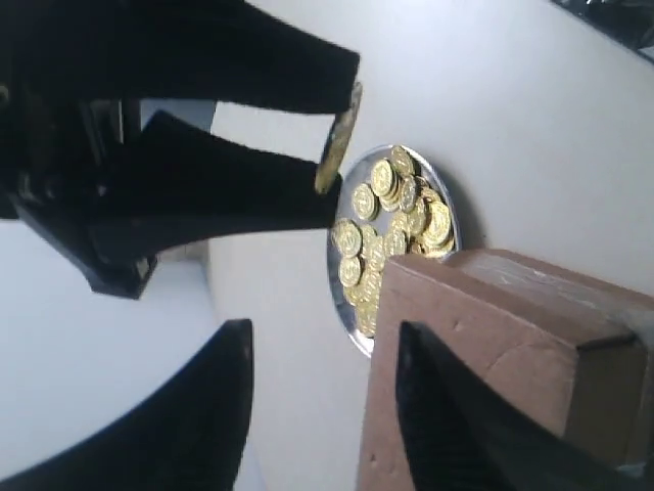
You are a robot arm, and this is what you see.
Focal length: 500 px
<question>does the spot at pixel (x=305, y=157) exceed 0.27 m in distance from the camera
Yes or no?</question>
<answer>Yes.</answer>
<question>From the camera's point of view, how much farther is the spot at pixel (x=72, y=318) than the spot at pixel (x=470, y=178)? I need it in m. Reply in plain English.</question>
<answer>Roughly 0.410 m.</answer>
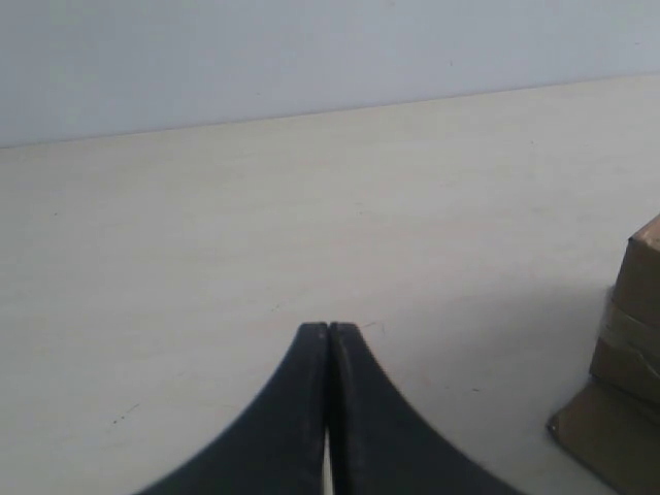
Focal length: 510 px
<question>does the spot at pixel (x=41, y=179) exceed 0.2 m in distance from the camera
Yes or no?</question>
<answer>Yes.</answer>
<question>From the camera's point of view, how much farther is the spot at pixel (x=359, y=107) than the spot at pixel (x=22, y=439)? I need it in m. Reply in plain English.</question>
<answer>Roughly 0.364 m.</answer>
